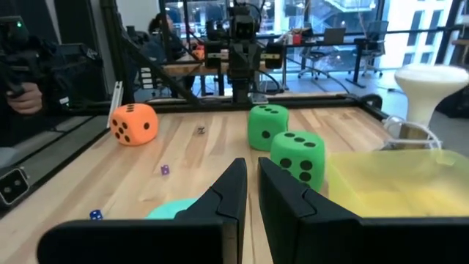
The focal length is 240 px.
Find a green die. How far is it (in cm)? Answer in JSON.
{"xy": [267, 123], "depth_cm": 47.7}
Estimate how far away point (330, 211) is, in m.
0.061
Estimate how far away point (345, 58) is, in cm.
417.3
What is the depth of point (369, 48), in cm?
410.8
